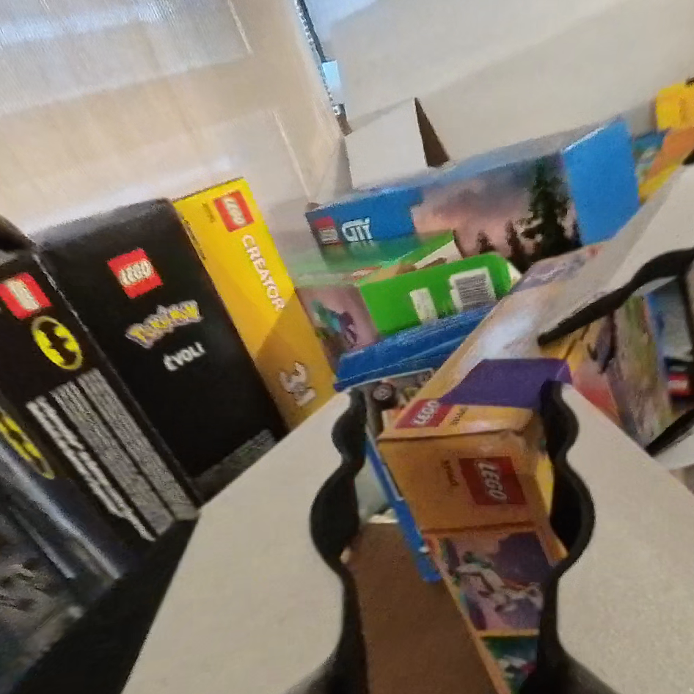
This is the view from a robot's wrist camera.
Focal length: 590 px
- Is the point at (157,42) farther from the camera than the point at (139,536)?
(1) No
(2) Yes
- 2
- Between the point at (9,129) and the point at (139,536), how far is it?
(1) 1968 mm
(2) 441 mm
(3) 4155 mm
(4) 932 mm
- 2
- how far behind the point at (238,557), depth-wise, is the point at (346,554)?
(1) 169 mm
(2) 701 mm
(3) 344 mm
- 3
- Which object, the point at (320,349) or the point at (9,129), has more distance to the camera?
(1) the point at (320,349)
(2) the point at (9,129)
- 2
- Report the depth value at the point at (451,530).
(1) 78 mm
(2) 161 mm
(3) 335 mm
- 2
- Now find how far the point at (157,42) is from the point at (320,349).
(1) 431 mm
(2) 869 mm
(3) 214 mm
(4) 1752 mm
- 1
